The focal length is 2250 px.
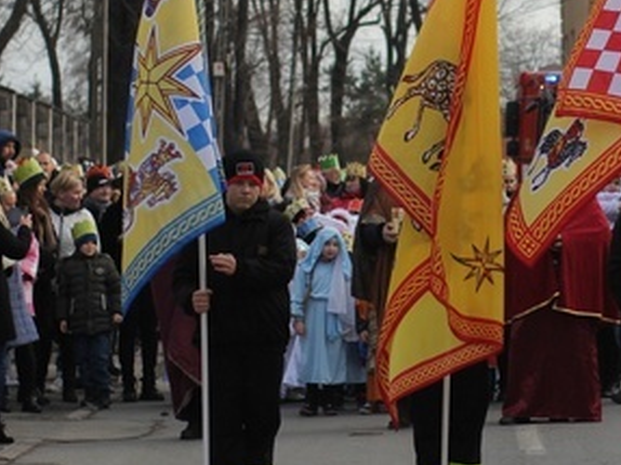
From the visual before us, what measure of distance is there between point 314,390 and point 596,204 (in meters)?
2.79

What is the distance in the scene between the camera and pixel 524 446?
597 inches

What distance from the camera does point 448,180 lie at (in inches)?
457

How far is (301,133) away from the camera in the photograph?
232ft

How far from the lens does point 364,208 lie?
17.5 meters

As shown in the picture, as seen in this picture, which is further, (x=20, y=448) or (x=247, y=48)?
(x=247, y=48)

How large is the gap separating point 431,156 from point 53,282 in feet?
24.2

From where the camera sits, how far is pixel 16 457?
1542 centimetres

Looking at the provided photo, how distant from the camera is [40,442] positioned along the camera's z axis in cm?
1649

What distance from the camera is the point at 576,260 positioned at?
16807 millimetres

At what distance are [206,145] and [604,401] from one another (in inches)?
296

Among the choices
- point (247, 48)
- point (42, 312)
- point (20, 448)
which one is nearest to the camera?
point (20, 448)

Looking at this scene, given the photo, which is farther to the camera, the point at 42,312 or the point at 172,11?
the point at 42,312

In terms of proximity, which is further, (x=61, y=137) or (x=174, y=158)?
(x=61, y=137)

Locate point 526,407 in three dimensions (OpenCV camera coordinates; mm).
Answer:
(1615, 1310, 16837)

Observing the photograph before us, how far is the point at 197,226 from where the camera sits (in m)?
11.7

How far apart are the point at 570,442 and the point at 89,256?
5.03 meters

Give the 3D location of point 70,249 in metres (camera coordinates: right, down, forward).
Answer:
(-1.97, 0.14, 18.77)

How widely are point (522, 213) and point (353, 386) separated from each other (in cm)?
709

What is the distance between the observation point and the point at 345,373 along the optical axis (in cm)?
1841

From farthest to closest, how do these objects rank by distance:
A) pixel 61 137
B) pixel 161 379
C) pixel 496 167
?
pixel 61 137 → pixel 161 379 → pixel 496 167

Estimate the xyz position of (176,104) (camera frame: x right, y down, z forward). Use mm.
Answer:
(-715, -682, 12090)

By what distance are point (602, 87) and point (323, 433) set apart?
5.75 metres
